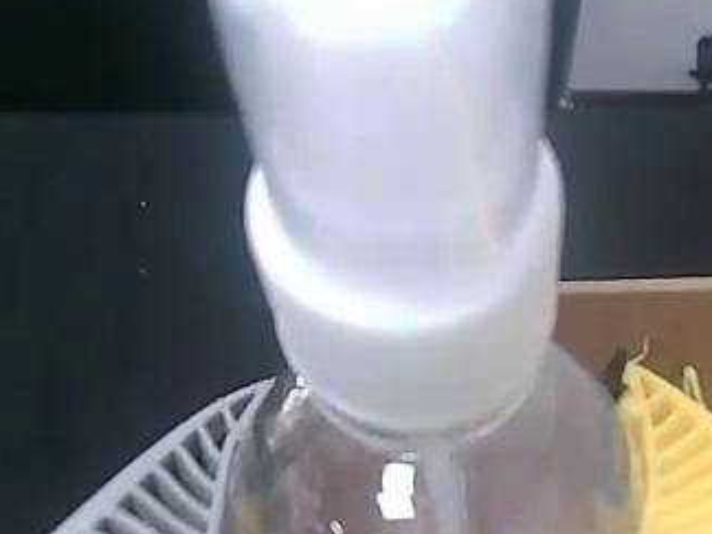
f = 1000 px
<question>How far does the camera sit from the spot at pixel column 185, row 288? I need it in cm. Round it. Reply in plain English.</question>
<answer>About 34 cm from the camera.</answer>
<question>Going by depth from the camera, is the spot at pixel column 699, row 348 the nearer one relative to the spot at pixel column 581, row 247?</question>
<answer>yes</answer>
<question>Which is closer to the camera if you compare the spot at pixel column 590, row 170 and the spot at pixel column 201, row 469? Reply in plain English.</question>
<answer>The spot at pixel column 201, row 469 is closer.</answer>
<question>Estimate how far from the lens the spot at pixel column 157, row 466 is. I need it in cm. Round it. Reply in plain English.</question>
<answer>Approximately 11 cm.</answer>
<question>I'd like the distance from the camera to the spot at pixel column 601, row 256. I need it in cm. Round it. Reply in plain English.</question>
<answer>Roughly 36 cm from the viewpoint.</answer>
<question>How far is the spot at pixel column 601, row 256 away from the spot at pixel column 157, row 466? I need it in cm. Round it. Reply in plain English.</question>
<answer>28 cm or so.</answer>
